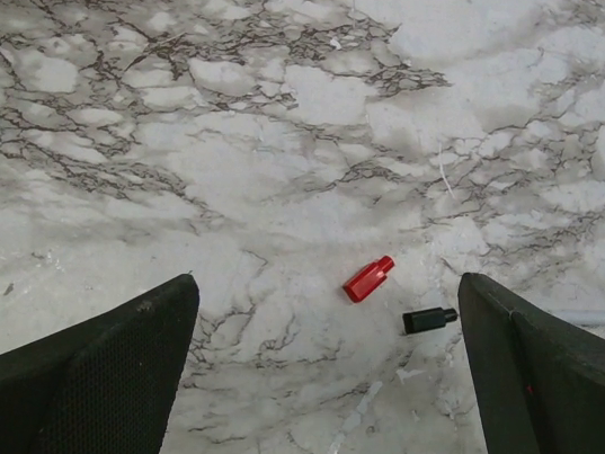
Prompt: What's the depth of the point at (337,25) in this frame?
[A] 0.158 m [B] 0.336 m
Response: B

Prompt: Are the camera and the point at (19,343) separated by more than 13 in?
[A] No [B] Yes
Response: A

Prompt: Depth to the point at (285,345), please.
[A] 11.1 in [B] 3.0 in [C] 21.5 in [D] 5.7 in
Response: A

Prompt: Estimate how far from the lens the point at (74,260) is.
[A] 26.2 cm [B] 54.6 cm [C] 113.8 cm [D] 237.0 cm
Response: A

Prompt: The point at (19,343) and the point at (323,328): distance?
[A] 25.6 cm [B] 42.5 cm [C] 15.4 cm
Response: C

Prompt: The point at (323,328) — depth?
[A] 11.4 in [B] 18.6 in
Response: A

